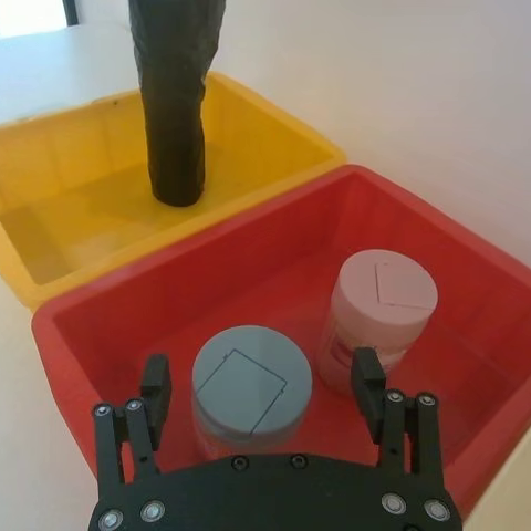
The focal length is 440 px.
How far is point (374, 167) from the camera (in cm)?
40.5
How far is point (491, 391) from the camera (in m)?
0.274
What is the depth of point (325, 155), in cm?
33.2
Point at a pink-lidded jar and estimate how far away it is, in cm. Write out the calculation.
Location: (384, 299)
Endpoints: (331, 309), (415, 339)
Apparent size = √((415 - 331)² + (339 - 309)²) = 89 px
True size ≈ 4.4 cm
Depth = focal length · true size / apparent size = 440 · 4.4 / 89 = 21.8 cm
